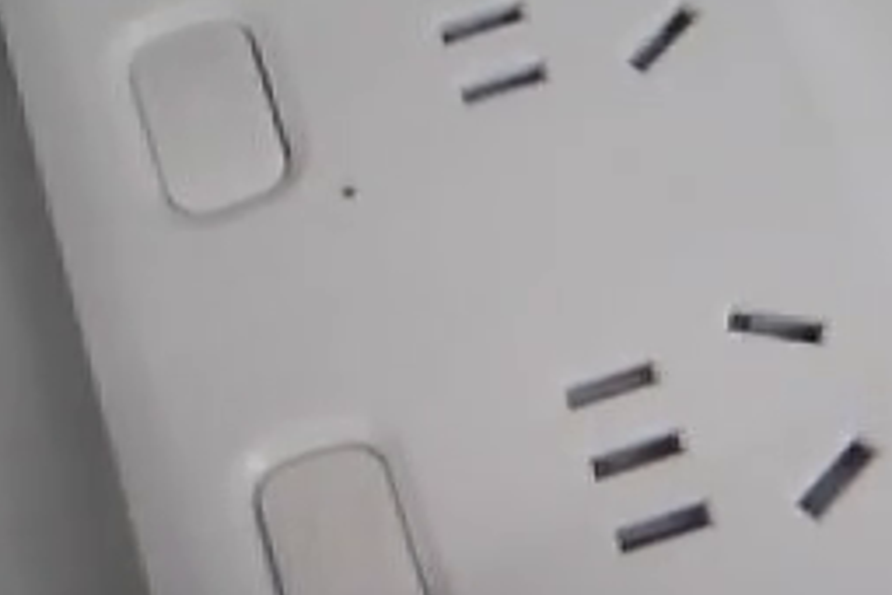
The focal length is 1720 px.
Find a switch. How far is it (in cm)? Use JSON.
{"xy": [201, 78], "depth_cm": 14.5}
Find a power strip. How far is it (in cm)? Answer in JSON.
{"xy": [533, 428], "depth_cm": 13.3}
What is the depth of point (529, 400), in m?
0.134
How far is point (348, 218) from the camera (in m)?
0.140
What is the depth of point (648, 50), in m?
0.141
